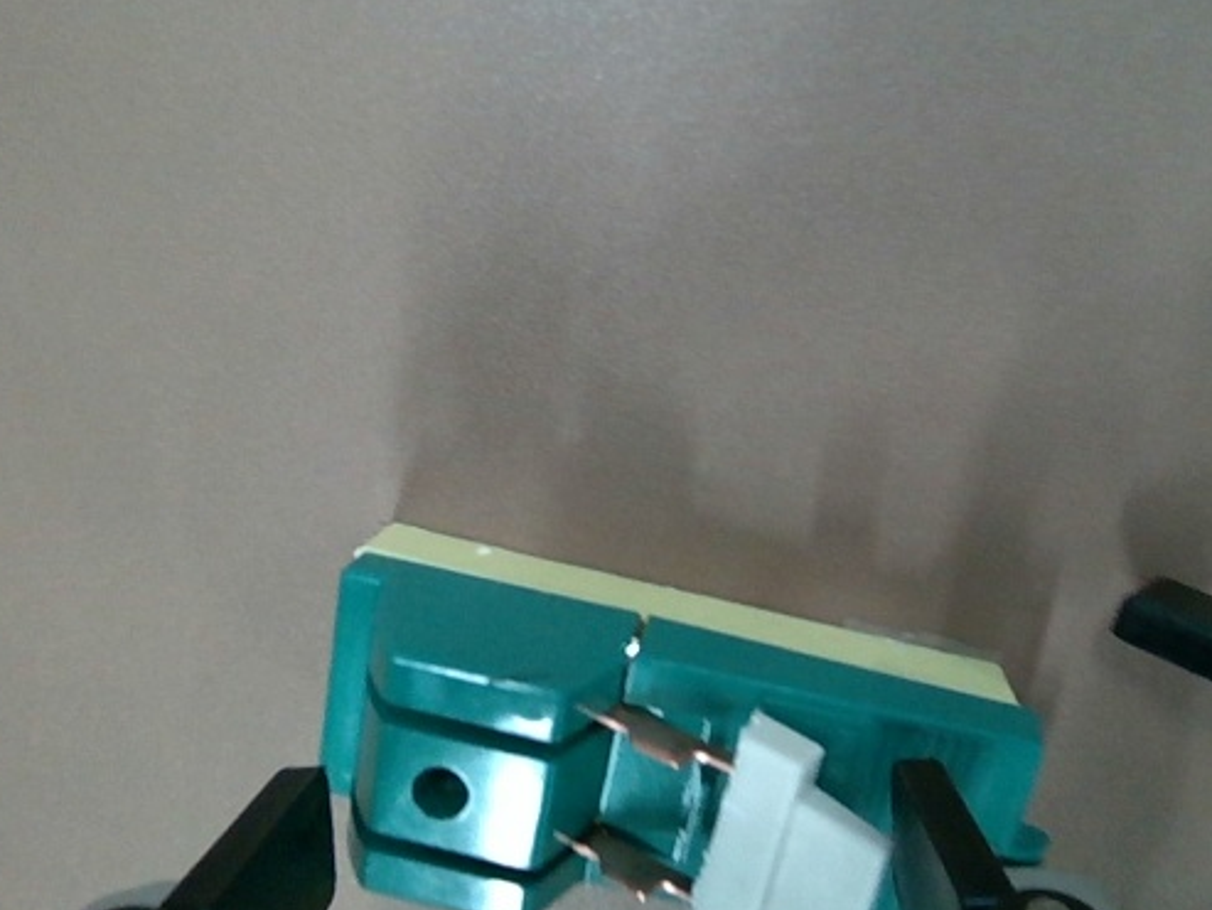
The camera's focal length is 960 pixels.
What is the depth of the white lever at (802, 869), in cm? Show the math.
Actual size ≈ 2.3 cm
Edge pixels: (712, 841), (877, 892)
Size in pixels = √((877 - 712)² + (892 - 841)²) = 173 px
Depth = focal length × actual size / size in pixels = 960 × 2.3 / 173 = 12.8 cm
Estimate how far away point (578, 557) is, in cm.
18.1
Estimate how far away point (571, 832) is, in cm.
14.7
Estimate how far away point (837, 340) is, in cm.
16.9
